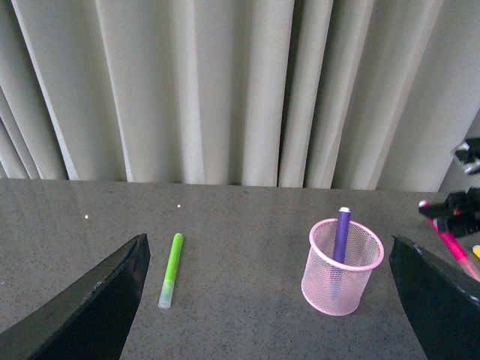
What's the horizontal offset of the purple pen at pixel 343,214 from the tool tip in this view?
Options: 13 centimeters to the right | 13 centimeters to the left
13 centimeters to the right
how far is the pink pen at pixel 447,238 off the gripper centerline, left or right?
Options: 26 centimeters to the left | 26 centimeters to the right
26 centimeters to the right
How much farther forward along the approach axis is the purple pen at pixel 343,214 than the fingertips?
Options: 25 centimeters | 41 centimeters
25 centimeters
Guess how far the pink pen at pixel 447,238 is from the lens.
Options: 9 centimeters | 4 centimeters | 38 centimeters | 18 centimeters
38 centimeters
